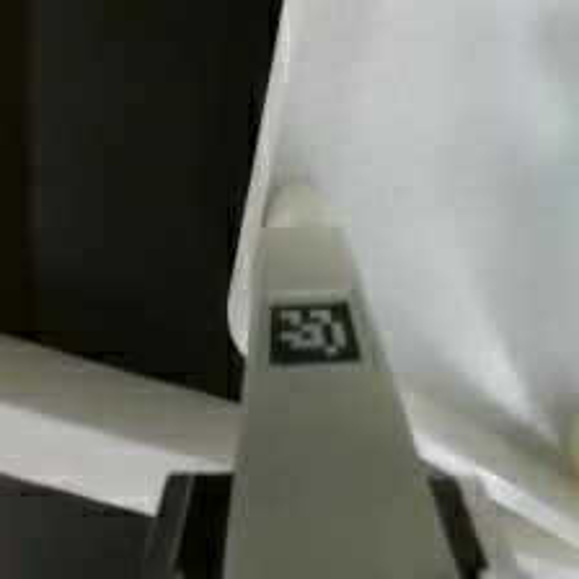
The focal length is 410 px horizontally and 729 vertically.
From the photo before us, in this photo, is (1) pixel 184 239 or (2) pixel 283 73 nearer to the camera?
(2) pixel 283 73

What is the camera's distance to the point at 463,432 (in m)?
0.201

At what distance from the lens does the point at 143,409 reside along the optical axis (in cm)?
18.6

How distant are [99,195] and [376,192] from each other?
124mm

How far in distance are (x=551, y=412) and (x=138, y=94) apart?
0.705 ft

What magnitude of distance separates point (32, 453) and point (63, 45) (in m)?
0.097

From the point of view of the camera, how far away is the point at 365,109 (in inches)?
6.87

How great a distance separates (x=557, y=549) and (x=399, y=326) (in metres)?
0.100

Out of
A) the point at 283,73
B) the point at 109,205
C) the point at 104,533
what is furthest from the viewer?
the point at 104,533

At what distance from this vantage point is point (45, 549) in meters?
0.222

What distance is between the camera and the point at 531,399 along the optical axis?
0.205m

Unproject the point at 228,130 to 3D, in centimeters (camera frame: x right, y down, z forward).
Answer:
(-2.8, -3.8, 17.7)

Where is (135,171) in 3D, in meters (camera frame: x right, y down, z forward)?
(-0.070, -0.028, 0.181)

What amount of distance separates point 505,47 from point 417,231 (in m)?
0.055

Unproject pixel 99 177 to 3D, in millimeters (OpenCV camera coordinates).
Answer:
(-86, -27, 181)

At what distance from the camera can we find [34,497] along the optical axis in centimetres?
21.5

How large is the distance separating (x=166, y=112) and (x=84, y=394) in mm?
80

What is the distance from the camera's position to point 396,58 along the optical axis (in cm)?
17.0

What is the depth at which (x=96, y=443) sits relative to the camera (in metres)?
0.173

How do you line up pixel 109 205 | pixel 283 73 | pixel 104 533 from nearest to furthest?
pixel 283 73
pixel 109 205
pixel 104 533

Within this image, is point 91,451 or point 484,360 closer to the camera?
point 91,451

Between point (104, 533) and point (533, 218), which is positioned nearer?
point (533, 218)

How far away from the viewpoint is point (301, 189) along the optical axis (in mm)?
176
